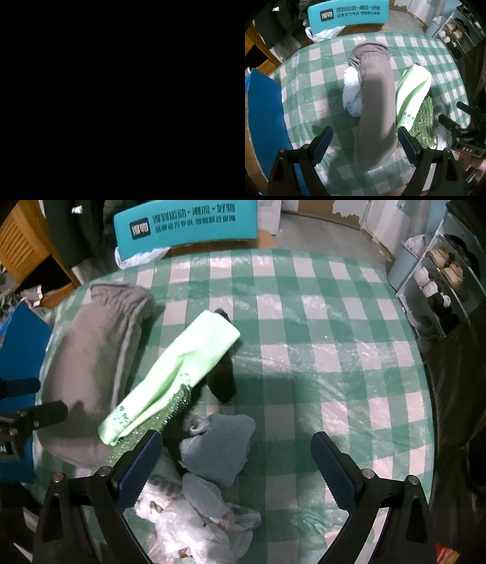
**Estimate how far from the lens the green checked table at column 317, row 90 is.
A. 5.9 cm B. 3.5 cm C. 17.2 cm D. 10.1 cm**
C

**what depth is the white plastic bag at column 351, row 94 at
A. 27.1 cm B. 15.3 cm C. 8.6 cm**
B

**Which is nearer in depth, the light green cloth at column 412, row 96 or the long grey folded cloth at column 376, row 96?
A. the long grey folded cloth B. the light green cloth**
A

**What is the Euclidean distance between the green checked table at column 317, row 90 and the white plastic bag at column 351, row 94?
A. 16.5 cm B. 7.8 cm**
B

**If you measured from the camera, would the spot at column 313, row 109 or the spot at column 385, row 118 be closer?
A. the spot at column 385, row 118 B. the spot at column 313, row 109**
A

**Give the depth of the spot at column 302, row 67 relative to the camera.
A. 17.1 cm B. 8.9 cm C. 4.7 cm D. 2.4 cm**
A

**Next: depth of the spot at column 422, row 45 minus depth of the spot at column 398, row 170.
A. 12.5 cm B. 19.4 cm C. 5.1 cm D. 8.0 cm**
D

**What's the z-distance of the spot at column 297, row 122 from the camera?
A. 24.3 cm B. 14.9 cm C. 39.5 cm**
B

